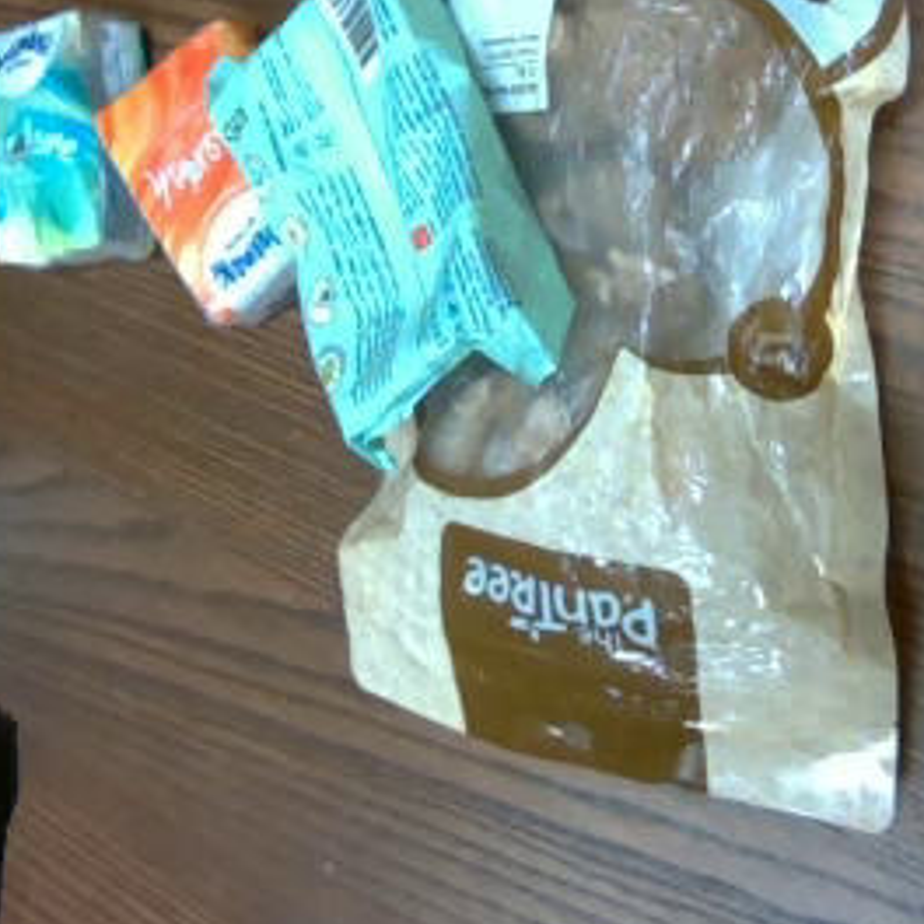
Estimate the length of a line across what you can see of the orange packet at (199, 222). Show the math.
Actual size ≈ 7.6 cm
Edge pixels: (174, 53), (215, 320)
Size in pixels = √((215 − 174)² + (320 − 53)²) = 270 px
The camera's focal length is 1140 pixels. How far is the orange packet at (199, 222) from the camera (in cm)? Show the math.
Depth = focal length × actual size / size in pixels = 1140 × 7.6 / 270 = 32.1 cm
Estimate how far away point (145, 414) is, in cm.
37.3
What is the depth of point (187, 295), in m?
0.36
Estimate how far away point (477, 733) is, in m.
0.30
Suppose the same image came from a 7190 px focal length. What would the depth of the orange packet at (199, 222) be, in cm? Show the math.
Depth = focal length × actual size / size in pixels = 7190 × 7.6 / 270 = 202.4 cm
